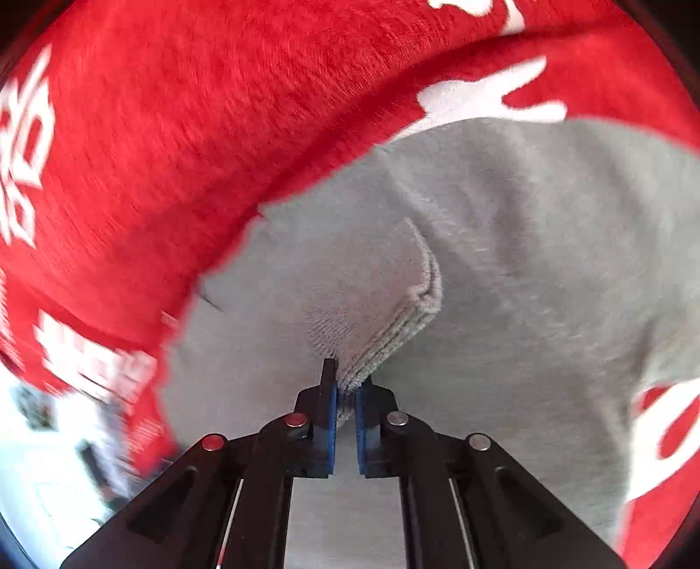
Looking through the camera, the red blanket at [174, 153] is about 135 mm away.
Looking through the camera, the point at [232, 163] is about 170 mm away.
Looking through the camera, the point at [199, 203] is about 195 mm away.
Looking through the camera, the point at [309, 192] is about 207 mm away.
Looking through the camera, the point at [367, 174] is about 173 mm away.
